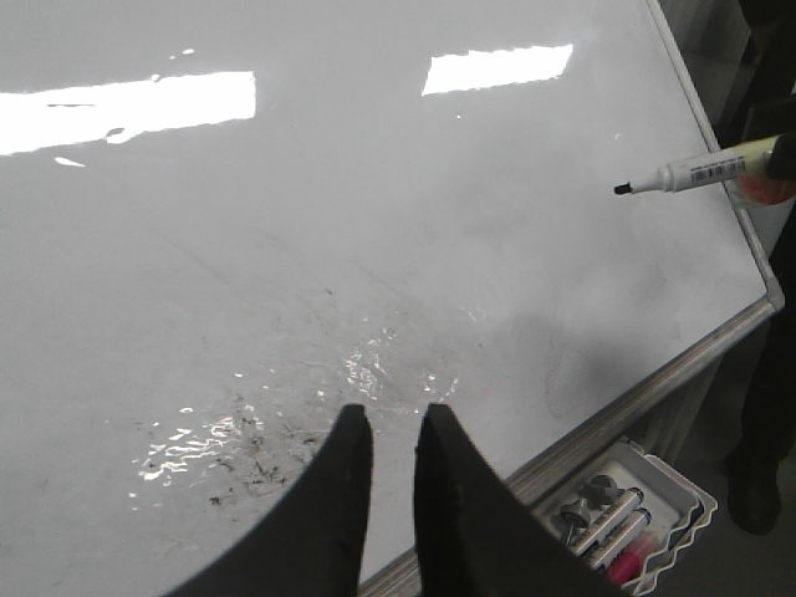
Quick one: is the whiteboard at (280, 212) leftward of the tool tip? True or false?
True
From the fingertips, how far forward (along the gripper axis) is the whiteboard?
7.2 inches
